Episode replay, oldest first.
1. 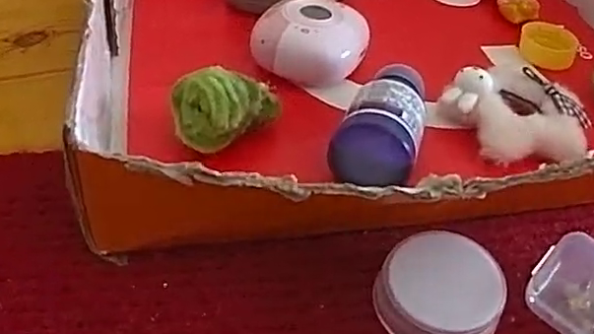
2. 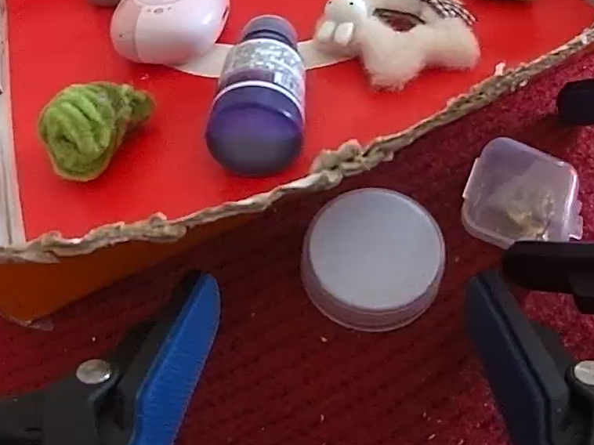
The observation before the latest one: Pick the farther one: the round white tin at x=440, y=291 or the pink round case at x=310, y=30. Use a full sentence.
Of the pair the round white tin at x=440, y=291 and the pink round case at x=310, y=30, the one farther out is the pink round case.
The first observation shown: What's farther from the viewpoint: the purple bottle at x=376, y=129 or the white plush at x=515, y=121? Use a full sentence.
Between the purple bottle at x=376, y=129 and the white plush at x=515, y=121, the object deeper in the scene is the white plush.
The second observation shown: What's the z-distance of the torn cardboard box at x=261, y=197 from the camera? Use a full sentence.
Along the camera's viewing axis, the torn cardboard box at x=261, y=197 is 9.3cm out.
